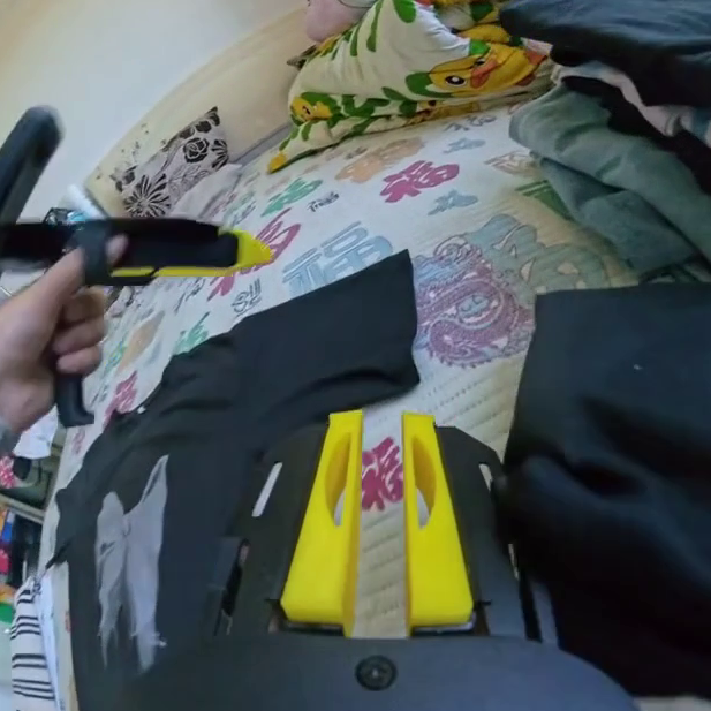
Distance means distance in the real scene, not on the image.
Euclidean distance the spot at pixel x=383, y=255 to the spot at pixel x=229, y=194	1.29m.
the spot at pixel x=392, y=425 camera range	0.28m.
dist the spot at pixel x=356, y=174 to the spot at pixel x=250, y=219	0.35m.
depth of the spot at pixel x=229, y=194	1.39m.
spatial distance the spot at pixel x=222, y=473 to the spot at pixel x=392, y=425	0.21m.
